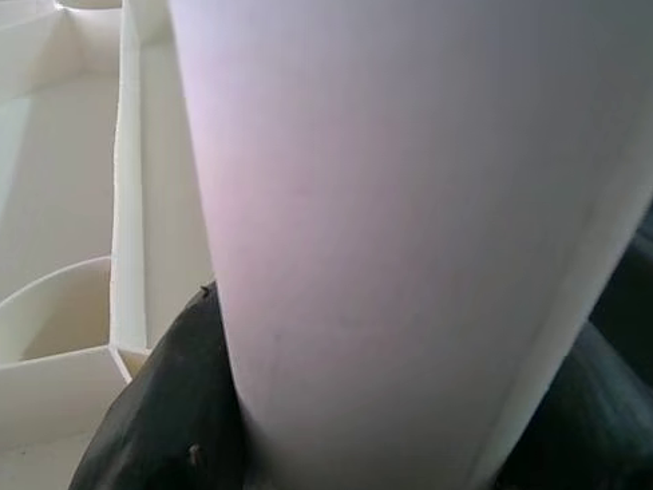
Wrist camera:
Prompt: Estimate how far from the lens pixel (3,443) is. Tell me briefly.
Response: The distance between the lens and pixel (3,443) is 12 centimeters.

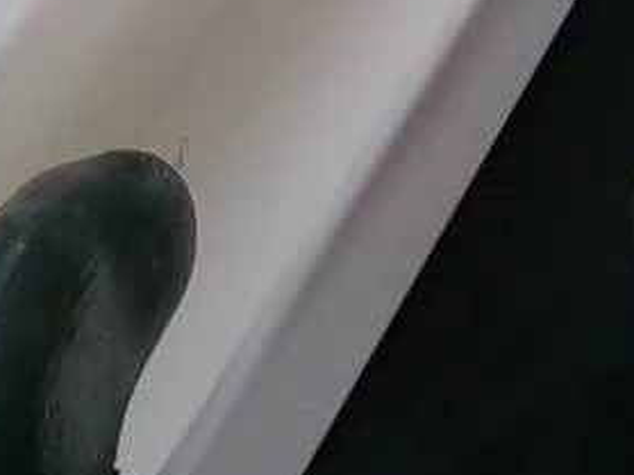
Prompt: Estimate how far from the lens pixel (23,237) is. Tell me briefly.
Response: The distance between the lens and pixel (23,237) is 7 centimeters.

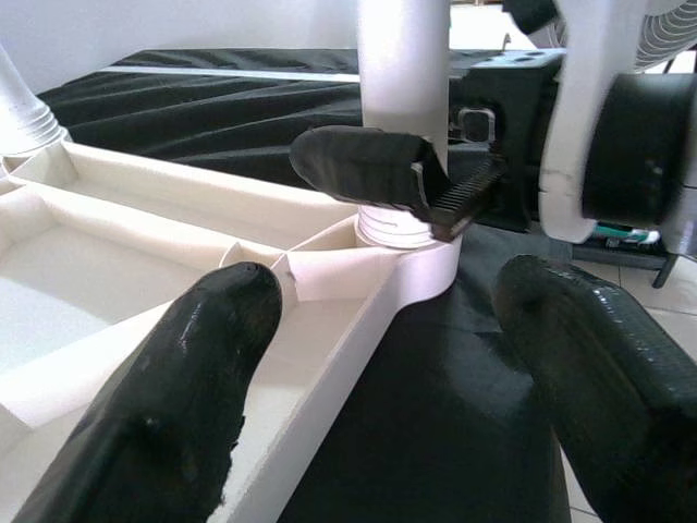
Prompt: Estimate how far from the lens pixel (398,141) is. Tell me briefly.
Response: The distance between the lens and pixel (398,141) is 16 centimeters.

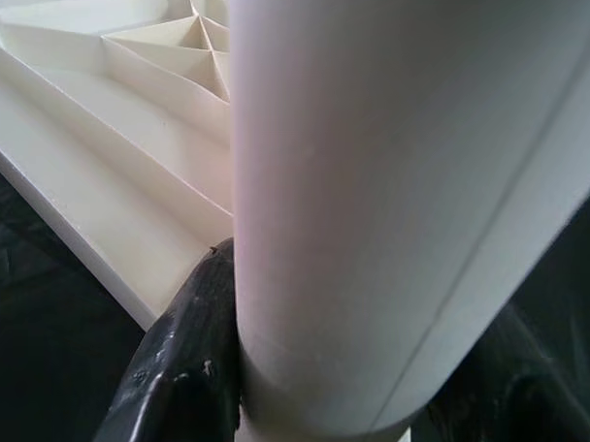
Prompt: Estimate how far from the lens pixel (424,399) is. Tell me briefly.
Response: The distance between the lens and pixel (424,399) is 6 centimeters.

